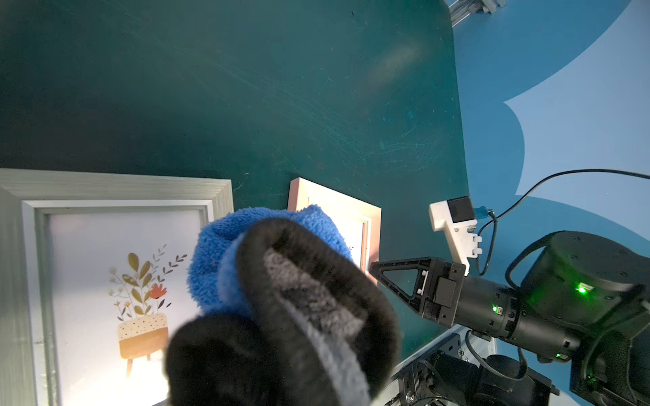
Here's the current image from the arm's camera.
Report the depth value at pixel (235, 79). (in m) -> Close to 0.235 m.
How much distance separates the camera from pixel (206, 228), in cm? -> It's 9.0 cm away.
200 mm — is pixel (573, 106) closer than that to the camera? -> No
